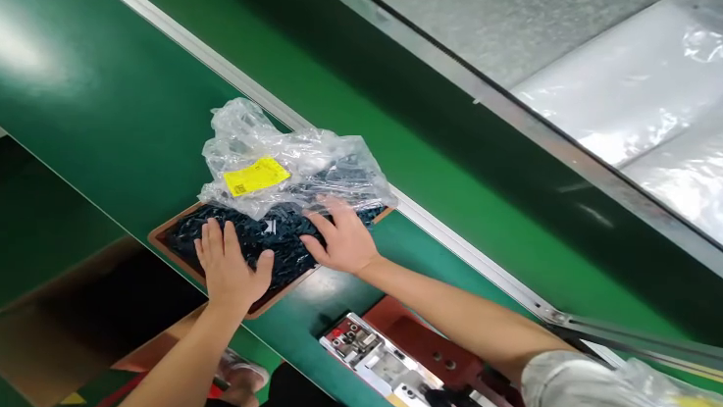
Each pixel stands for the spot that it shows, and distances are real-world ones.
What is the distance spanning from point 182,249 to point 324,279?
0.259 m

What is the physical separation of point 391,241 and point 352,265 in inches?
7.22

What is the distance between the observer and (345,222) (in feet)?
1.474

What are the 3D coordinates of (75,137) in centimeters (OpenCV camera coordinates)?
(-56.6, -17.3, 53.8)

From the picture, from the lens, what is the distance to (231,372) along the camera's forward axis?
3.560 ft

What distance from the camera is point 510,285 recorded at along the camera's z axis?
26.35 inches

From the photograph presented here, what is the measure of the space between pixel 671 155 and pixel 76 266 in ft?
4.151

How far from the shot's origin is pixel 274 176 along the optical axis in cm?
41.0

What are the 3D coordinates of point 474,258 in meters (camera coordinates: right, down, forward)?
(0.221, 0.146, 0.653)

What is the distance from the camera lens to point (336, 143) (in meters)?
0.463

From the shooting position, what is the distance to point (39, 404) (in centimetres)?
65.7

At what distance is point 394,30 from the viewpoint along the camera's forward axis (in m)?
0.307

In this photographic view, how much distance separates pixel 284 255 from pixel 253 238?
0.062 meters

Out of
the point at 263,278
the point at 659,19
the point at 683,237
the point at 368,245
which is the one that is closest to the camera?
the point at 659,19

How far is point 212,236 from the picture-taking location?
0.442m

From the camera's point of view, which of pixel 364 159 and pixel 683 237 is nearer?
pixel 683 237

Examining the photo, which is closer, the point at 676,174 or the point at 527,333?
the point at 676,174

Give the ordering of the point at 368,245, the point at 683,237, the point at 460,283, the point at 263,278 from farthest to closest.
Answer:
the point at 460,283
the point at 368,245
the point at 263,278
the point at 683,237

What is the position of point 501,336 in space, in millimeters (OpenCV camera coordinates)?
(151, 195, 365)

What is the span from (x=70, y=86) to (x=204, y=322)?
0.612 metres

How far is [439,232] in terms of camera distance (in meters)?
0.640

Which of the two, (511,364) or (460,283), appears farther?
(460,283)

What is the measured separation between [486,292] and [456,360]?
12.02 inches
